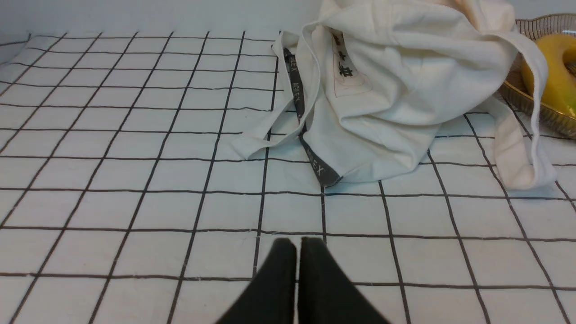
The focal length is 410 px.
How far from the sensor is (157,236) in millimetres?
293

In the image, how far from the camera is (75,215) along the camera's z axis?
30.7 cm

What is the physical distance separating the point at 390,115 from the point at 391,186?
64mm

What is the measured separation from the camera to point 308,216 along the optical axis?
0.308 m

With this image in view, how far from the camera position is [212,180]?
0.336 m

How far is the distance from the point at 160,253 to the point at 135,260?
1.7cm

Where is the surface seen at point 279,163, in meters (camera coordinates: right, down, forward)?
(-0.009, -0.003, 0.352)

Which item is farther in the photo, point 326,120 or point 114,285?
point 326,120

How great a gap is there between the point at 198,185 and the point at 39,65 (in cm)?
29.5

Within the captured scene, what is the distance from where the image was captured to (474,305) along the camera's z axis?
0.839 ft

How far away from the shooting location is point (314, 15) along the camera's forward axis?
534mm

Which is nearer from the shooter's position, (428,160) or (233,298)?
(233,298)

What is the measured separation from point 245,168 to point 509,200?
0.701ft

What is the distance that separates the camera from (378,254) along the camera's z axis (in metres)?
0.283

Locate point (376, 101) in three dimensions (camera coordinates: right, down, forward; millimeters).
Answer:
(75, -57, 352)

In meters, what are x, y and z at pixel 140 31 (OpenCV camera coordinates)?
(-0.200, -0.181, 0.545)

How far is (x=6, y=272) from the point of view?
270 mm

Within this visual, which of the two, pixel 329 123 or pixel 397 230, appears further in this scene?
pixel 329 123

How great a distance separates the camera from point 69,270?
272 millimetres

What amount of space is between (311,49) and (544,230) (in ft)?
0.823

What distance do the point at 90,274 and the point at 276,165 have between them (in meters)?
0.162
